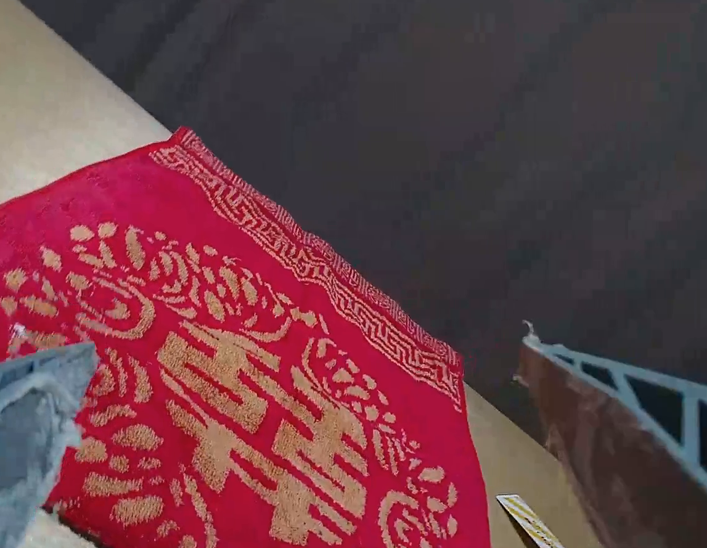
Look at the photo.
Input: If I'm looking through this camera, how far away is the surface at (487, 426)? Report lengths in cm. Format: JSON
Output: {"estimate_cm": 52.7}
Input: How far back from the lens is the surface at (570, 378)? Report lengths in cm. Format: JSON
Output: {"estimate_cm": 10.0}
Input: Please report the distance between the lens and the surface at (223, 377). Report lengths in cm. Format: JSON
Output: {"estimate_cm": 29.1}
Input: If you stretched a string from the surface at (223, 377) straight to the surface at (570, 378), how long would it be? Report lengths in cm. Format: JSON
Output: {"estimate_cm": 21.7}
